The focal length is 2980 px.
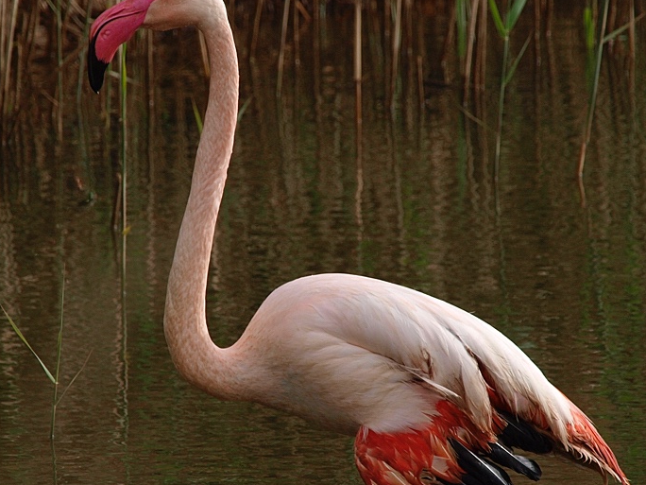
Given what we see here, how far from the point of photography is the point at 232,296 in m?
13.9

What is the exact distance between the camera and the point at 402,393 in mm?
8959

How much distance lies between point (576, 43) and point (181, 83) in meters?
3.60

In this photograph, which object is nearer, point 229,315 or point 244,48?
point 229,315

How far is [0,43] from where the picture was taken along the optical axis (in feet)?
62.7

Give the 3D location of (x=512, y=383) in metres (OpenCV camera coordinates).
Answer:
(0.56, 0.42, 8.88)

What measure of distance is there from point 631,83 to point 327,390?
13448 millimetres

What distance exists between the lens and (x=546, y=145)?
19.3m

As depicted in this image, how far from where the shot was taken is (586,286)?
13.6 m

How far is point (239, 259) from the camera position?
596 inches

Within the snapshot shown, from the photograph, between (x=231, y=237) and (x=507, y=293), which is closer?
(x=507, y=293)

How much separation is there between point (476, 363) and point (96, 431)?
2.22 metres

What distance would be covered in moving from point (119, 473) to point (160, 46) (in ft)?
60.9

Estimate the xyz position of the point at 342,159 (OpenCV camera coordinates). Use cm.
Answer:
(12, -54, 1926)

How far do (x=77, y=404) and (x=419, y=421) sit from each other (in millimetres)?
2621

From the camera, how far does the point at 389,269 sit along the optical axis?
1437 cm

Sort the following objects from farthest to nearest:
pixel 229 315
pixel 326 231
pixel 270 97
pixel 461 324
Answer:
pixel 270 97
pixel 326 231
pixel 229 315
pixel 461 324

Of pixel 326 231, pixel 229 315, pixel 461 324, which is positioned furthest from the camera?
pixel 326 231

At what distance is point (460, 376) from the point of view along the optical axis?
28.8ft

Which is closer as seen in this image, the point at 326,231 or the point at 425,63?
the point at 326,231

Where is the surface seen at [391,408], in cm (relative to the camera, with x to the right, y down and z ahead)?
(21, 50, 900)

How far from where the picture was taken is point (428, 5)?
29.4 m

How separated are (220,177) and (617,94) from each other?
41.3 feet
